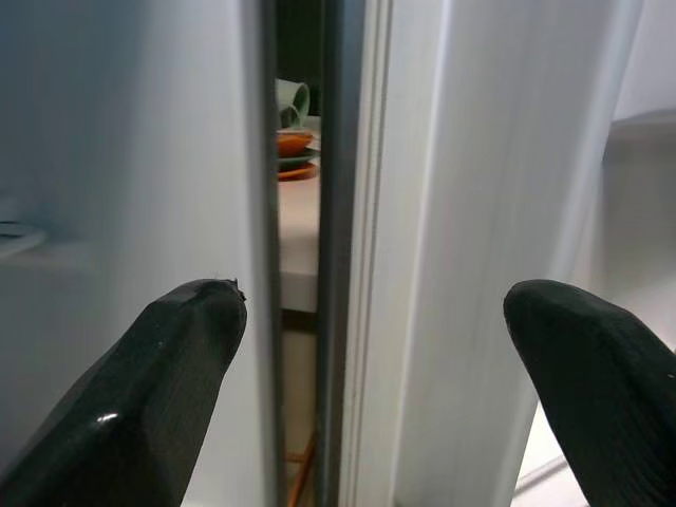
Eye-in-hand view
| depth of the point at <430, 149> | 169 millimeters |
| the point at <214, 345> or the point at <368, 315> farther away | the point at <368, 315> |
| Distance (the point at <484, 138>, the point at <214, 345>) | 122 millimeters |
